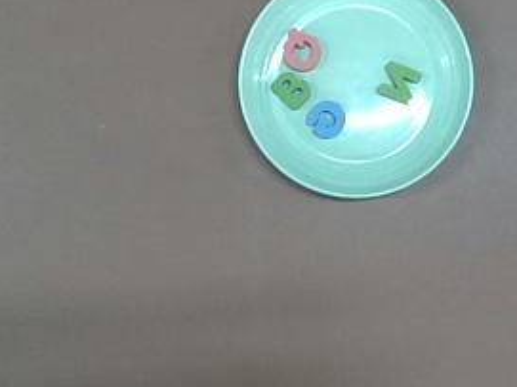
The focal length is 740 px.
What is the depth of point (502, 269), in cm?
64.4
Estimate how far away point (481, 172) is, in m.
0.65
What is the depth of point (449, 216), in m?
0.65
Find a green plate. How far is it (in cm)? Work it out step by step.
Pixel: (353, 73)
Endpoints: (239, 81), (472, 81)
Size in pixels = 472 - 239 = 233 px
Actual size ≈ 19.8 cm
Distance from the camera = focal length · actual size / size in pixels = 740 · 19.8 / 233 = 62.9 cm
